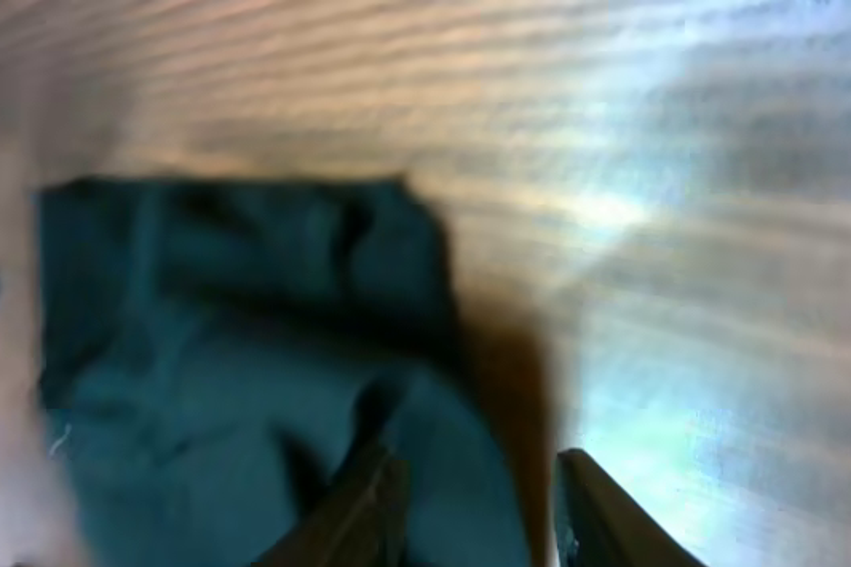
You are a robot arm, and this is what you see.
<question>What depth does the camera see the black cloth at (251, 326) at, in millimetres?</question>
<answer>168 mm.</answer>
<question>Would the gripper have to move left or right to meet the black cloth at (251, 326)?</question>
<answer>Left.</answer>
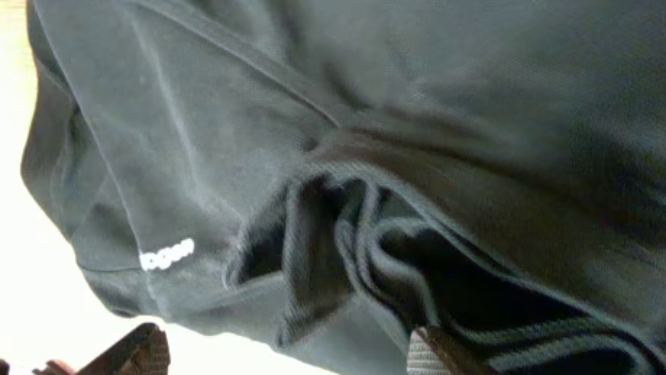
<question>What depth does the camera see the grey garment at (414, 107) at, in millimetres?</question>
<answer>153 mm.</answer>
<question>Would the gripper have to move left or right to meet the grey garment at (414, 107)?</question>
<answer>Right.</answer>
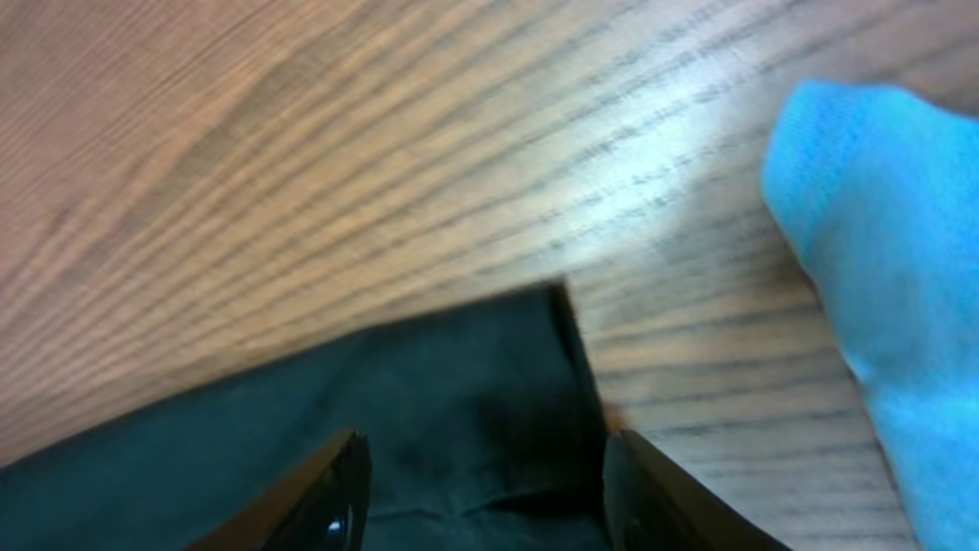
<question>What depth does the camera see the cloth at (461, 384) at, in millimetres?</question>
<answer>163 mm.</answer>
